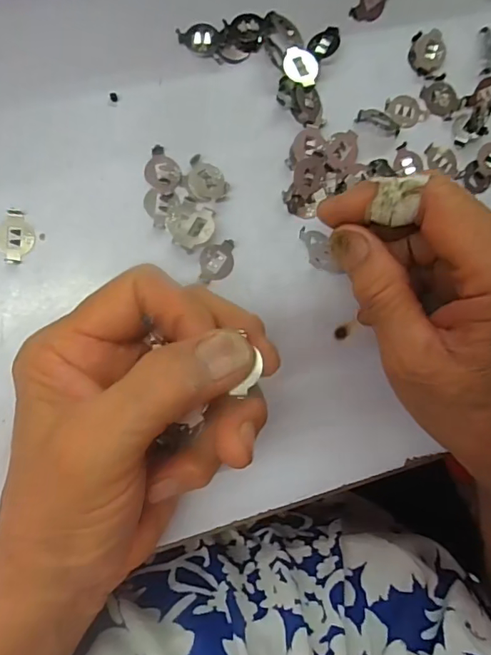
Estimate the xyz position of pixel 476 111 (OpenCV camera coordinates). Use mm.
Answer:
(119, -111, 256)

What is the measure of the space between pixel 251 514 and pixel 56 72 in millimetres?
222

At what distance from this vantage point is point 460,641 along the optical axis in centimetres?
22.3

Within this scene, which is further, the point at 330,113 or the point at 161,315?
the point at 330,113

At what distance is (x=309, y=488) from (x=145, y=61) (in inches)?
8.50

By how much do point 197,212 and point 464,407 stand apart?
0.14m

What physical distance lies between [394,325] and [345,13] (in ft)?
0.53

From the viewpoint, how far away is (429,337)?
7.56 inches

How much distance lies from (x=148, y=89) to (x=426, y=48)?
0.14 meters

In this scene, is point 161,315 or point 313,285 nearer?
point 161,315

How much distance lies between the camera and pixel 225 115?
23.7 centimetres

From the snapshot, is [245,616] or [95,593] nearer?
[95,593]

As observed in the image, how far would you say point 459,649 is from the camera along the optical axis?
0.22 metres

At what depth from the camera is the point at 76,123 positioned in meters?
0.23

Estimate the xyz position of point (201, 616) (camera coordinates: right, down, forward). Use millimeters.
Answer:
(-21, 135, 232)

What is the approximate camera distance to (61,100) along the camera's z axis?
224 millimetres

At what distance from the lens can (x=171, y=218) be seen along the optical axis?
0.756ft

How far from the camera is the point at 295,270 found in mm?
241

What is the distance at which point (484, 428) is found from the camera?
196 millimetres

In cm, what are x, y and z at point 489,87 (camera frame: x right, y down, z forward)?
(12.5, -12.3, 25.4)

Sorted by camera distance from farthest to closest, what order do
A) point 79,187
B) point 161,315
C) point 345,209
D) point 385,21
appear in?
point 385,21
point 79,187
point 345,209
point 161,315

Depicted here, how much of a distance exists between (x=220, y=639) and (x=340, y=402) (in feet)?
0.40

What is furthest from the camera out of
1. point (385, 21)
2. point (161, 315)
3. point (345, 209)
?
point (385, 21)
